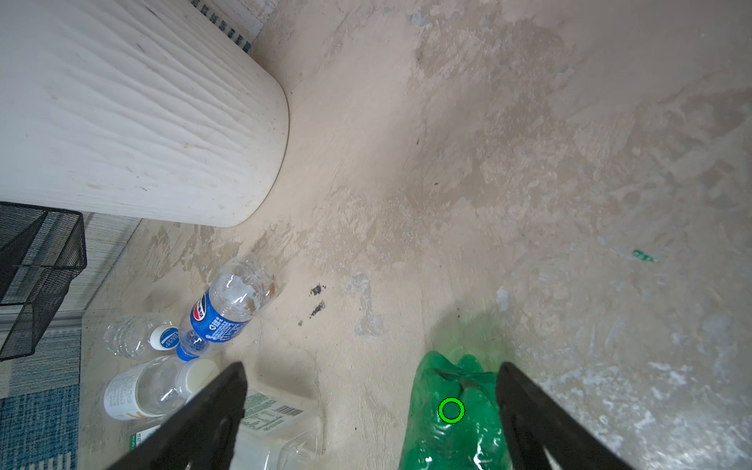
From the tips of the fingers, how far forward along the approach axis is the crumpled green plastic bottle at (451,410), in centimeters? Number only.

3.1

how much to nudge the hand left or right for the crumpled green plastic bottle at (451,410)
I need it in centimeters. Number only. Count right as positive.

4.5

